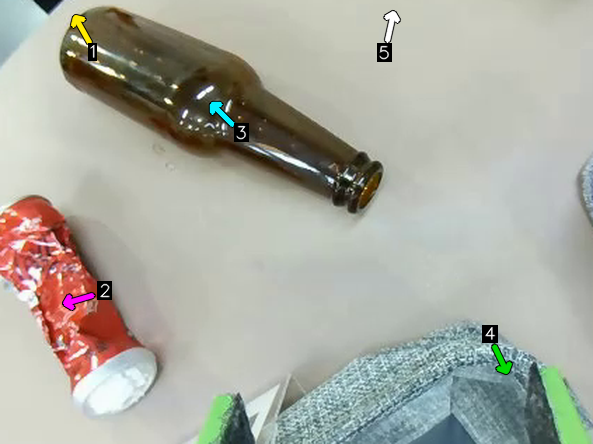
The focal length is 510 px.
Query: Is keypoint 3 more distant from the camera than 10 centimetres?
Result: Yes
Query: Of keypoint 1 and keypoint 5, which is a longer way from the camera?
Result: Keypoint 1
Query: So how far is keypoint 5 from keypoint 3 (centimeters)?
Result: 11.2 centimetres
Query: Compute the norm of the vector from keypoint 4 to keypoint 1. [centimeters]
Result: 33.9 centimetres
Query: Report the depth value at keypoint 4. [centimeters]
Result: 15.6 centimetres
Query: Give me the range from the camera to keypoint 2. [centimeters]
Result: 24.2 centimetres
